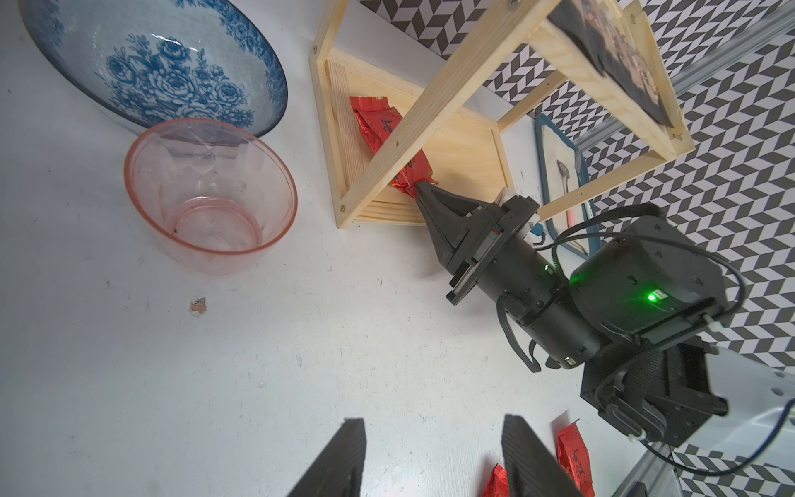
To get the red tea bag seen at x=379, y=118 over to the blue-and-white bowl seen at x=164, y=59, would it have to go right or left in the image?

left

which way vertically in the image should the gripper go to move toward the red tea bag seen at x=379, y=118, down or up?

up

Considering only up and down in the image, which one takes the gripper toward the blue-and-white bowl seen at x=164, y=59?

up

